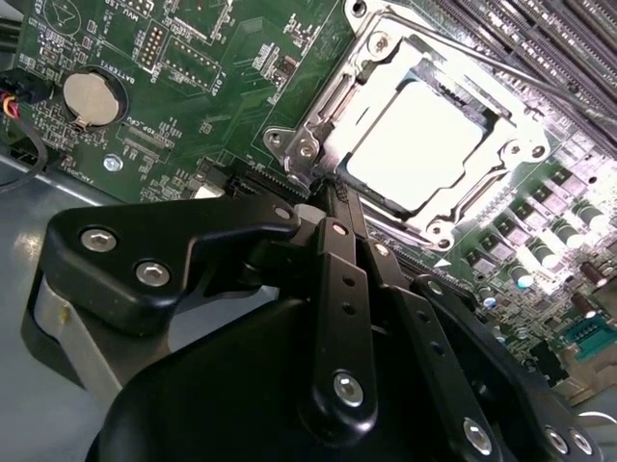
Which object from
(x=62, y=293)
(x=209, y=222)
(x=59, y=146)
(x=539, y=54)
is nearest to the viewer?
(x=62, y=293)

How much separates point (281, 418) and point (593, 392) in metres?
0.219

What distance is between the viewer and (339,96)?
0.143 metres

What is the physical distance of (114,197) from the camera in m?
0.174

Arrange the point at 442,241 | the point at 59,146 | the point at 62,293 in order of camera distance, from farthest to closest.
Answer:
the point at 442,241 → the point at 59,146 → the point at 62,293

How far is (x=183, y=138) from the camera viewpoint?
158 mm

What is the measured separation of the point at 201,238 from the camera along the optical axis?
0.090 m

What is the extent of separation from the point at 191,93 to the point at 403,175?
0.297 feet

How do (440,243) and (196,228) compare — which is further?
(440,243)

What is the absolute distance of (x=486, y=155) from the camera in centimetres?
15.5

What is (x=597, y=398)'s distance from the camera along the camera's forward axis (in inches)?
7.91

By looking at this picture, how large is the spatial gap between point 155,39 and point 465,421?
150 mm

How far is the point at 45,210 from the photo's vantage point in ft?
0.535

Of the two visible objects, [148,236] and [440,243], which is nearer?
[148,236]

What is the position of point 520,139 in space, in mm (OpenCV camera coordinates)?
(86, -36, 152)

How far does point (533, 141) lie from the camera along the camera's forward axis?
6.12 inches

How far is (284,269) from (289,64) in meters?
0.079

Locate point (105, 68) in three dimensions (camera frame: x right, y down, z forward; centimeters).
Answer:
(-7.6, -6.0, 14.3)

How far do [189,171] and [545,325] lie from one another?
0.211 meters

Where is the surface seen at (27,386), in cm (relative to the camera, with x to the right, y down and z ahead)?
(-16.5, 9.4, 22.3)

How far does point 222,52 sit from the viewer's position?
140 mm

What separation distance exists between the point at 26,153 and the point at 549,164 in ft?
0.716

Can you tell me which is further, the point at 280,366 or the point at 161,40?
the point at 161,40
